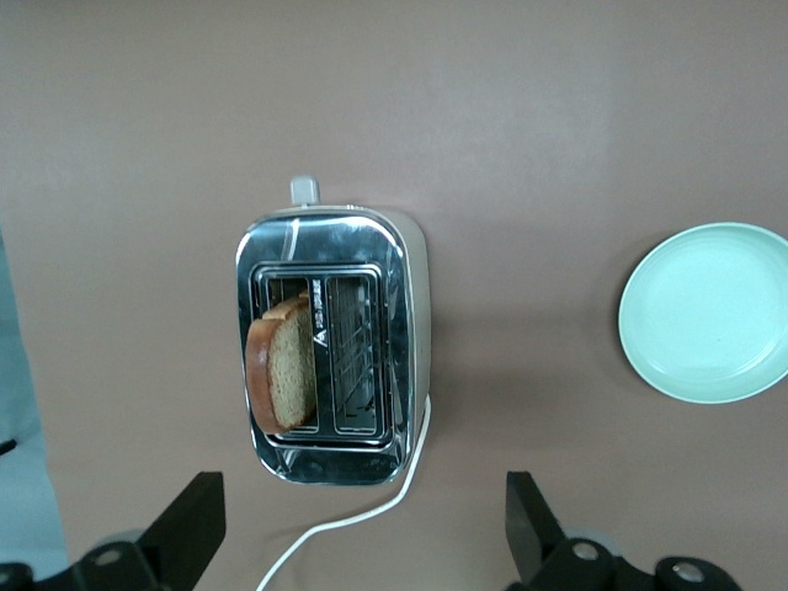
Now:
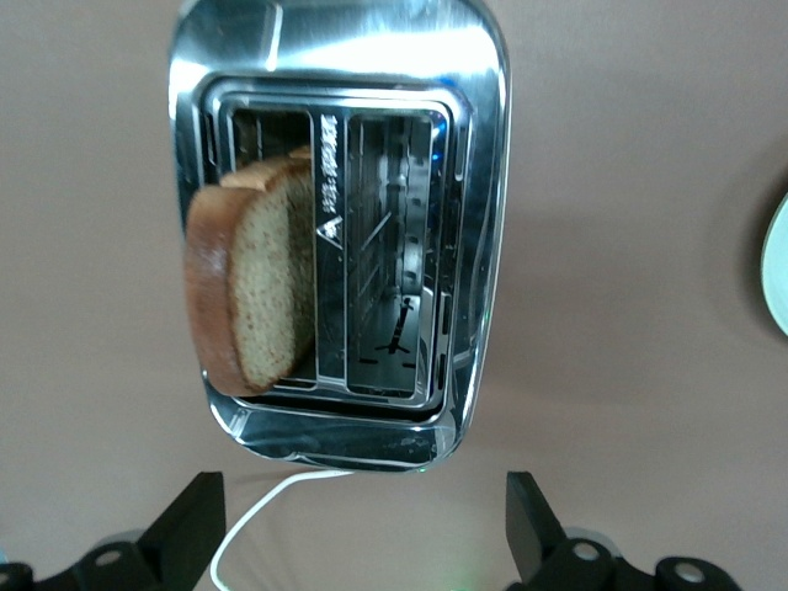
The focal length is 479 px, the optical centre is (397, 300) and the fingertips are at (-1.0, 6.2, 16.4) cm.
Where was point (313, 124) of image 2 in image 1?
[309, 284]
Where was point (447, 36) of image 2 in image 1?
[370, 239]
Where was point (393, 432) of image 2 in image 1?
[365, 457]
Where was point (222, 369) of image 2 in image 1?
[264, 415]
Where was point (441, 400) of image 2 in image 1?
[391, 433]
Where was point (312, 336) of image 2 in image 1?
[315, 401]
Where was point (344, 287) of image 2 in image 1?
[330, 368]
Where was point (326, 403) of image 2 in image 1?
[324, 440]
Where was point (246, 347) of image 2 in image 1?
[276, 403]
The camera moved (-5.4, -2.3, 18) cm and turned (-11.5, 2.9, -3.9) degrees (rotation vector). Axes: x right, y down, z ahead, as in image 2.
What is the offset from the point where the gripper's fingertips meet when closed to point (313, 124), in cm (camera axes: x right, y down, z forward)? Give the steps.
Match in image 1: (309, 284)
Lens distortion: small
With the camera's turn undone = (309, 284) rotated by (11.5, -2.9, 3.9) degrees = (285, 178)
Disparity in y = 178 - 124 = 54 px
Pixels from centre = 178 - 300 = -122 px
Depth = (focal length · move down - pixels from centre · move ahead) / disparity = (479 · (-2.3) - (-122) · 18) / 54 = (-1101.7 - (-2196)) / 54 = 1094.3 / 54 = 20.3 cm
Right of the camera = (x - centre x) · depth / focal length = (313 - 397) · 20.3 / 479 = -3.6 cm
Down from the camera = (y - centre y) · depth / focal length = (124 - 300) · 20.3 / 479 = -7.5 cm
Offset = (right, down, depth) - fingertips = (-3.6, -7.5, 20.3) - (-1.0, 6.2, 16.4) = (-2.6, -13.7, 3.9) cm
Would the fingertips close on that exact spot? no
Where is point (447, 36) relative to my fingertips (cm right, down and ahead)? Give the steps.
Match in image 1: (370, 239)
Lens distortion: small
With the camera's turn undone = (370, 239) rotated by (11.5, -2.9, 3.9) degrees = (351, 134)
Disparity in y = 134 - 36 = 98 px
Pixels from centre = 134 - 300 = -166 px
Depth = (focal length · move down - pixels from centre · move ahead) / disparity = (479 · (-2.3) - (-166) · 18) / 98 = (-1101.7 - (-2988)) / 98 = 1886.3 / 98 = 19.2 cm
Right of the camera ≈ 2.0 cm
Down from the camera ≈ -10.7 cm
Offset = (right, down, depth) - fingertips = (2.0, -10.7, 19.2) - (-1.0, 6.2, 16.4) = (3.0, -16.9, 2.8) cm
Would the fingertips close on that exact spot? no
